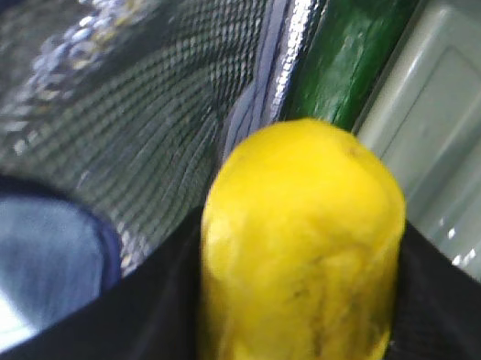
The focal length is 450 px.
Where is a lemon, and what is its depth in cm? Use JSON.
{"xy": [304, 217], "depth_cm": 8.4}
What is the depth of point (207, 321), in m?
0.093
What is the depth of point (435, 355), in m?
0.069
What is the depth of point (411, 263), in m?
0.088
